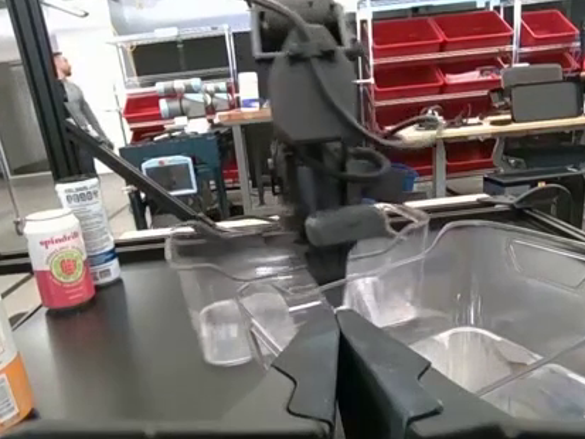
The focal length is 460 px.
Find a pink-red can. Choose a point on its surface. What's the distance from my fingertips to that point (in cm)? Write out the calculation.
Where the fingertips would meet: at (335, 323), depth ≈ 10.9 cm
Pink-red can: at (57, 252), depth ≈ 58.1 cm
Ahead = object depth - fingertip depth = 58.1 - 10.9 = 47.2 cm
Right of the fingertips ≈ -30.7 cm
Down from the fingertips ≈ -0.9 cm
Distance = √(ahead² + right² + down²) = √(47.2² + (-30.7)² + (-0.9)²) = 56.3 cm
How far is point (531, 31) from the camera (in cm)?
330.0
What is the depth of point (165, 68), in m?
3.579
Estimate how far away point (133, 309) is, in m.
0.595
